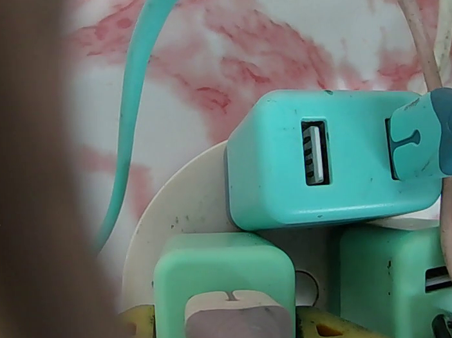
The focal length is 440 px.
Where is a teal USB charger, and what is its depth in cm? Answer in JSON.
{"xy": [307, 157], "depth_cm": 8.0}
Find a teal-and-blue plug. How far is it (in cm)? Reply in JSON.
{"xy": [439, 132], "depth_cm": 7.1}
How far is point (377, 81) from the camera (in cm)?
16.7
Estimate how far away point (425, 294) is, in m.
0.08
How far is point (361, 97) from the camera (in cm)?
8.4
